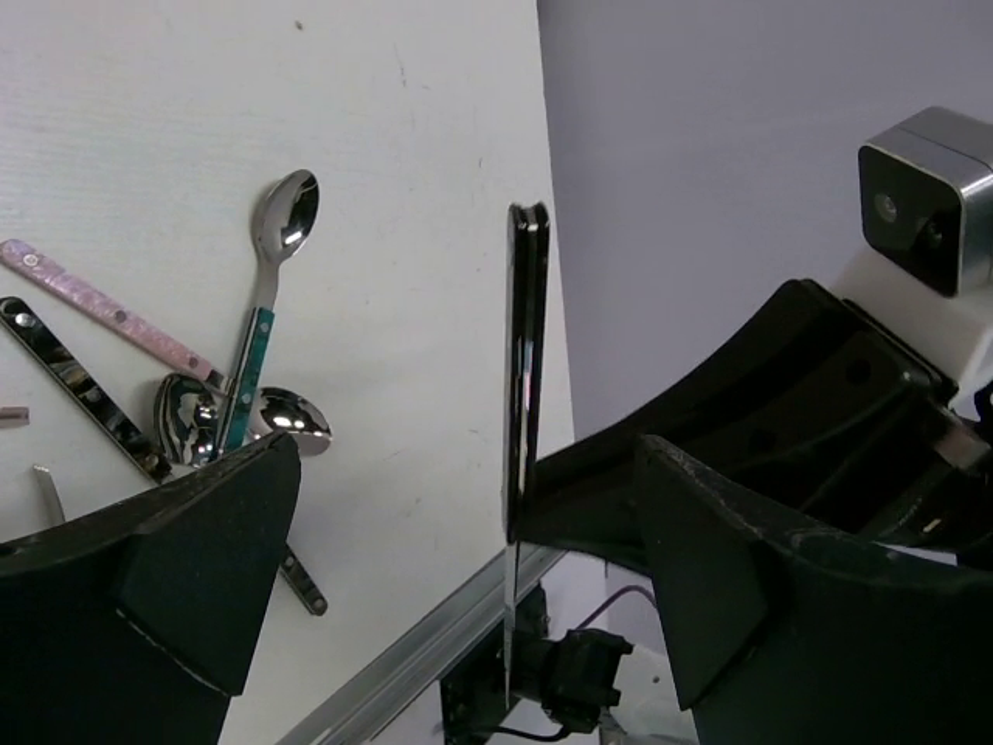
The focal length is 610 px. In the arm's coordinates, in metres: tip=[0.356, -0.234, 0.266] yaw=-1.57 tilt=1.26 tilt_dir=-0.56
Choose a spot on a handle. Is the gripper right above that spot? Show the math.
Handle: at (143, 337)
Spot straight below the gripper: (12, 428)
Offset right in the image ≈ 0.056 m
Offset up in the image ≈ 0.047 m
Image right, in the arm's axes = (cos(yaw), sin(yaw)) = (cos(-1.57), sin(-1.57)) = (0.001, -1.000)
Image up, in the arm's axes = (-sin(yaw), cos(yaw)) = (1.000, 0.001)
Move = offset right * image right + offset up * image up = 0.056 * (0.001, -1.000) + 0.047 * (1.000, 0.001) = (0.047, -0.056) m
New position = tip + move = (0.356, -0.234) + (0.047, -0.056) = (0.403, -0.290) m
Length of the move = sqrt(0.047^2 + (-0.056)^2) = 0.073 m
Lined up (within 0.02 m)? 0.073 >= 0.02, so no
